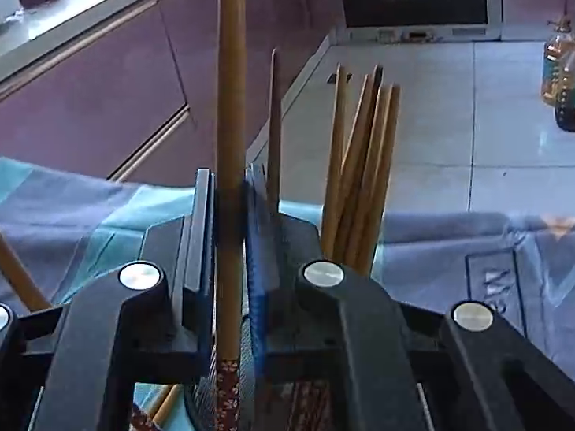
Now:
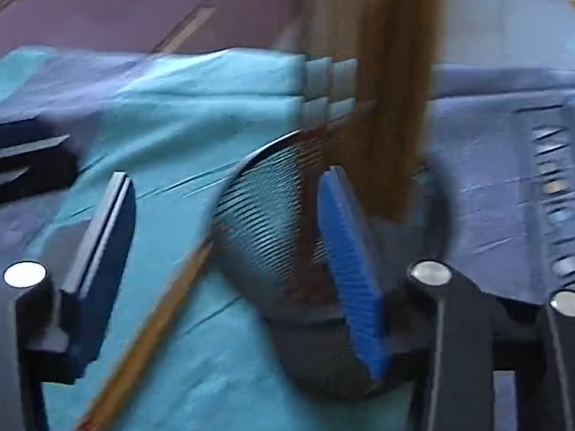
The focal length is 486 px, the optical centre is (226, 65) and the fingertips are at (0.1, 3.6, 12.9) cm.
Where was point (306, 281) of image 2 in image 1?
out of view
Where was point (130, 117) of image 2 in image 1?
[116, 249]
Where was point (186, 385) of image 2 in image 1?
out of view
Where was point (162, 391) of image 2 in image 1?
out of view
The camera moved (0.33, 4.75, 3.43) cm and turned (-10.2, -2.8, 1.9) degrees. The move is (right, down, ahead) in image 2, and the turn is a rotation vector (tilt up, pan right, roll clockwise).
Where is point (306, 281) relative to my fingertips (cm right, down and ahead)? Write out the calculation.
In image 1: out of view, so can't triangulate
Depth by eye ≈ 18.0 cm
Right of the camera ≈ 3.2 cm
Down from the camera ≈ 8.7 cm
From the fingertips = (right, down, depth) - fingertips = (3.2, 8.7, 18.0) - (0.1, 3.6, 12.9) = (3.1, 5.1, 5.1) cm
Would the fingertips close on that exact spot? no
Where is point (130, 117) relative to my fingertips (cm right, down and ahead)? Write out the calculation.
In image 1: (116, 249)
Lens distortion: too large to triangulate
Depth by eye ≈ 38.4 cm
Right of the camera = (x - centre x) * depth / focal length = (130 - 226) * 38.4 / 486 = -7.6 cm
Down from the camera = (y - centre y) * depth / focal length = (117 - 65) * 38.4 / 486 = 4.1 cm
From the fingertips = (right, down, depth) - fingertips = (-7.6, 4.1, 38.4) - (0.1, 3.6, 12.9) = (-7.7, 0.5, 25.5) cm
Would the fingertips close on that exact spot? no
